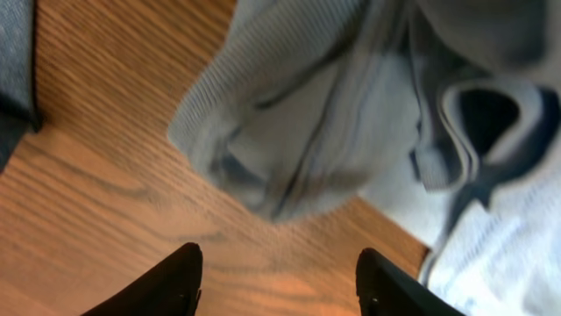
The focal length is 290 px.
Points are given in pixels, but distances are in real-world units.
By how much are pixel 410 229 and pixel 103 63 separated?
0.443 feet

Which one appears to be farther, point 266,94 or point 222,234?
point 222,234

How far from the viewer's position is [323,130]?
8.9 centimetres

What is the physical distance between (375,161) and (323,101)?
2.6cm

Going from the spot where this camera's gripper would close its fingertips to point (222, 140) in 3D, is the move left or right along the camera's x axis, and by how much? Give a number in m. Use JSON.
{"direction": "left", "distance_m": 0.019}

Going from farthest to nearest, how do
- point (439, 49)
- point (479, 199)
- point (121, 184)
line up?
point (121, 184), point (479, 199), point (439, 49)

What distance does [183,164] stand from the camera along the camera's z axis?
0.388 ft

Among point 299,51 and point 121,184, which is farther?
point 121,184

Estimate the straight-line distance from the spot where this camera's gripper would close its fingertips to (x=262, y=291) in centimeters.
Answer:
6.0

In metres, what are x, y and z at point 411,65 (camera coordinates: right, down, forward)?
(0.036, -0.026, 0.078)

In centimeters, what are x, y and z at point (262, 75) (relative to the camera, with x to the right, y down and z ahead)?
(-0.6, -2.5, 8.6)

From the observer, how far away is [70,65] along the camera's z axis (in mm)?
106

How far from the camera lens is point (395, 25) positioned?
0.08 m

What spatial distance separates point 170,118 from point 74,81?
0.128 feet

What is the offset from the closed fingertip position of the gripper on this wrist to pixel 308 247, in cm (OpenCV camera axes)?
(1.3, 0.6, 3.3)

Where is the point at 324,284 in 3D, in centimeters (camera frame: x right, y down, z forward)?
(2.1, 6.1, 13.7)

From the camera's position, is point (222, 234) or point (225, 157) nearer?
point (225, 157)

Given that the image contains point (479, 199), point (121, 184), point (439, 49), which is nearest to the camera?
point (439, 49)

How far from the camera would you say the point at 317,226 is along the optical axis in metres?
0.12

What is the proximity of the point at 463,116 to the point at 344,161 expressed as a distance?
1.42 inches

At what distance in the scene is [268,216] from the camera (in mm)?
123

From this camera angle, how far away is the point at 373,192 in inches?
4.18

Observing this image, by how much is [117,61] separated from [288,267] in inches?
4.42

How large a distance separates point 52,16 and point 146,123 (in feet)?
0.15

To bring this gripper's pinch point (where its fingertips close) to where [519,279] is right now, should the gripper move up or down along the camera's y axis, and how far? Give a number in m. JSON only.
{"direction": "down", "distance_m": 0.018}

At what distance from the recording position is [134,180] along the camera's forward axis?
0.409 feet

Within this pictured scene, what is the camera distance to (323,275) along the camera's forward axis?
0.14 m
